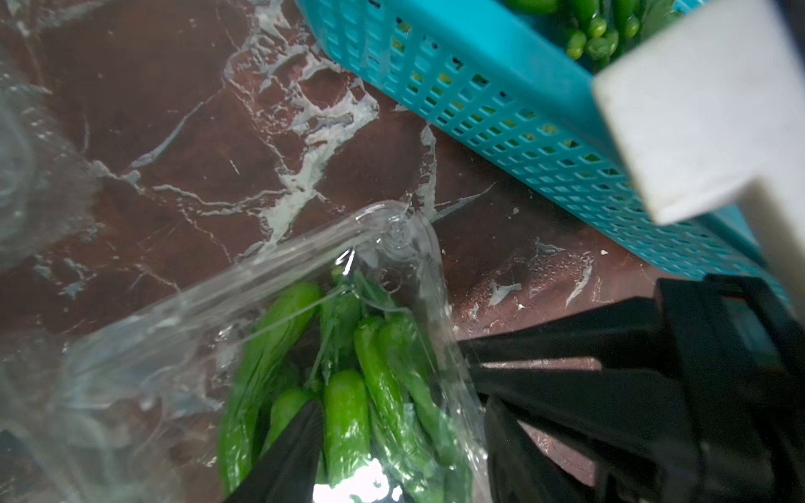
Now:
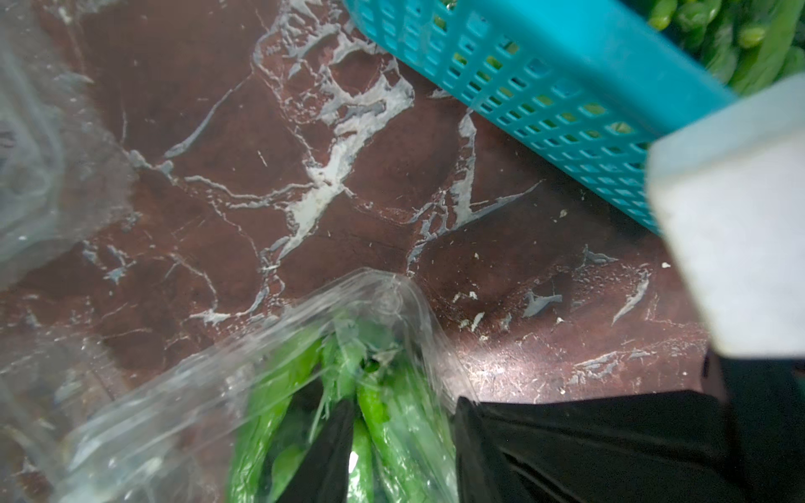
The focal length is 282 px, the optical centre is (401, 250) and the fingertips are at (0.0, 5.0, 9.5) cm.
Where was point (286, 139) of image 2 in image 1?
[259, 148]
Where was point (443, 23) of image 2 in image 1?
[401, 46]
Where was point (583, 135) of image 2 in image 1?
[522, 138]
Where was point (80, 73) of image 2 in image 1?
[37, 85]
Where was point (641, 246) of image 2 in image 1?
[582, 237]
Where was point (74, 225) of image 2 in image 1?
[25, 238]
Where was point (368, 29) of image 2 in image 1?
[333, 51]
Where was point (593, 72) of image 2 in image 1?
[519, 79]
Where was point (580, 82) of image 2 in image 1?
[511, 89]
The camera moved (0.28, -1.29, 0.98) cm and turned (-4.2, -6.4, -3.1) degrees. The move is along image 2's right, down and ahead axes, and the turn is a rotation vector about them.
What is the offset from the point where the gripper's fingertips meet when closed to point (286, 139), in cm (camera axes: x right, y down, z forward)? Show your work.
In image 1: (259, 148)
Lens distortion: small
Corrected for the turn = (259, 148) rotated by (4.2, 6.4, 3.1) degrees = (299, 123)
Disparity in y = 123 - 139 = -16 px
Pixels from centre = 123 - 250 = -127 px
Depth = (focal length · move down - pixels from centre · move ahead) / disparity = (282 · (-1.29) - (-127) · 0.98) / (-16) = (-363.78 - (-124.46)) / (-16) = -239.32 / (-16) = 15.0 cm
Right of the camera ≈ -6.1 cm
Down from the camera ≈ -5.5 cm
Offset = (right, down, depth) - fingertips = (-6.1, -5.5, 15.0) - (0.0, 5.0, 9.5) = (-6.1, -10.5, 5.5) cm
If I closed now, would that point be between the fingertips? no
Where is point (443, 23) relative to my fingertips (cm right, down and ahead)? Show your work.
In image 1: (401, 46)
Lens distortion: small, but non-square pixels can throw off triangulation
Depth by eye ≈ 9.8 cm
Right of the camera ≈ 1.5 cm
Down from the camera ≈ -7.4 cm
Offset = (right, down, depth) - fingertips = (1.5, -7.4, 9.8) - (0.0, 5.0, 9.5) = (1.5, -12.4, 0.3) cm
If I closed now, would that point be between the fingertips? no
